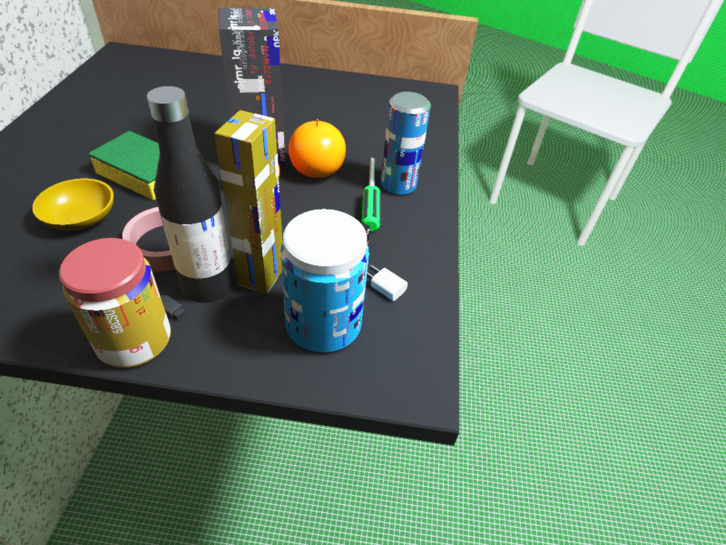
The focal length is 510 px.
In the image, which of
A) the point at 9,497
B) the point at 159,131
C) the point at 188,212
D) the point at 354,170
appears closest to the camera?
the point at 159,131

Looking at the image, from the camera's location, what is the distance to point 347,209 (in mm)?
698

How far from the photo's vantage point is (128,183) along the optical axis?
0.685 metres

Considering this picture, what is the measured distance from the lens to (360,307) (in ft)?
1.673

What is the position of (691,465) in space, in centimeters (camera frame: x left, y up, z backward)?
(-87.7, -51.4, -135.2)

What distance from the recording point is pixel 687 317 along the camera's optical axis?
1.722 meters

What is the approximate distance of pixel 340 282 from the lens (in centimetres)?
45.2

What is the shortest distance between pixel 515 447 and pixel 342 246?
1111 millimetres

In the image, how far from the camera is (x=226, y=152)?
1.495 ft

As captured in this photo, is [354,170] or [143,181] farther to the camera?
[354,170]

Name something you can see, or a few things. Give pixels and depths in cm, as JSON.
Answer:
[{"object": "bowl", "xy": [73, 204], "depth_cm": 65.9}, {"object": "sponge", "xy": [129, 163], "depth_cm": 68.2}, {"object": "plug", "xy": [387, 282], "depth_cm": 58.4}]

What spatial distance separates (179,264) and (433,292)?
286 millimetres

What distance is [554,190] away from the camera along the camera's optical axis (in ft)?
7.166

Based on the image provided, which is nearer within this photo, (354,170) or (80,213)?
(80,213)

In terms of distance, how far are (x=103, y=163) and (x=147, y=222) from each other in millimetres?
132

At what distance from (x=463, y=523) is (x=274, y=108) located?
3.406 feet

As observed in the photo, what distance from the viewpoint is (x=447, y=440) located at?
0.493m

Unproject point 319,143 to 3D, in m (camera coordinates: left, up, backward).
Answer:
(0.058, 0.174, -0.688)
